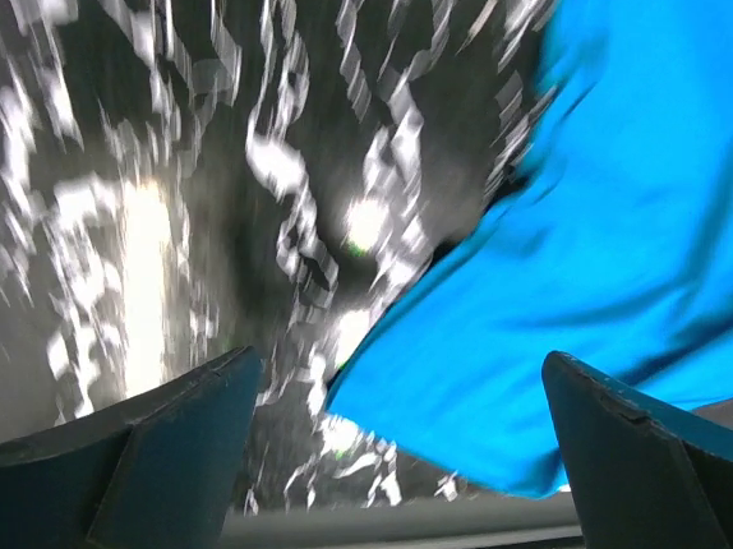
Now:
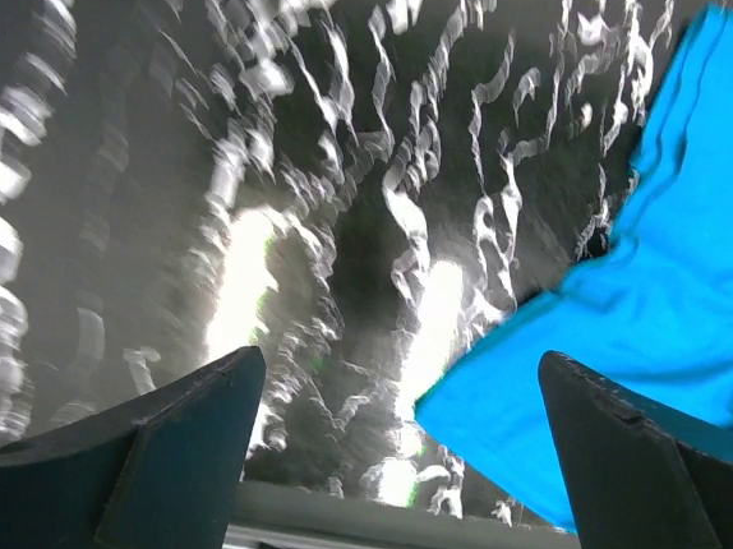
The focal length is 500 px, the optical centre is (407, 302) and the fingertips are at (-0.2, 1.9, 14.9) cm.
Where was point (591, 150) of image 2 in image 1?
[485, 65]
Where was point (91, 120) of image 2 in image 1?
out of view
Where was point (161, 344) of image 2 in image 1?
out of view
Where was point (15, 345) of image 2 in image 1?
out of view
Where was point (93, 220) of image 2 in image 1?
out of view
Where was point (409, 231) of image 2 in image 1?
[283, 186]
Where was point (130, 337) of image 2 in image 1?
out of view
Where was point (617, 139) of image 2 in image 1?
[515, 49]
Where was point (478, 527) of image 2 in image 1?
[422, 508]
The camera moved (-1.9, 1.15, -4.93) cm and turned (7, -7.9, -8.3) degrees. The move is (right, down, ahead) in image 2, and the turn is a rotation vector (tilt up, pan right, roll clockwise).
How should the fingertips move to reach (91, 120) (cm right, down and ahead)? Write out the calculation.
In image 1: out of view, so can't triangulate
Estimated depth ≈ 25.6 cm
Right of the camera ≈ -16.5 cm
Down from the camera ≈ -9.5 cm
From the fingertips = (right, down, depth) - fingertips = (-16.5, -9.5, 25.6) - (-0.2, 1.9, 14.9) = (-16.3, -11.4, 10.7) cm
Between the fingers? no
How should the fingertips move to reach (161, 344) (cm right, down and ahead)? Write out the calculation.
In image 1: out of view, so can't triangulate
Estimated depth ≈ 27.5 cm
Right of the camera ≈ -13.7 cm
Down from the camera ≈ 2.3 cm
From the fingertips = (right, down, depth) - fingertips = (-13.7, 2.3, 27.5) - (-0.2, 1.9, 14.9) = (-13.5, 0.4, 12.6) cm
Between the fingers? no
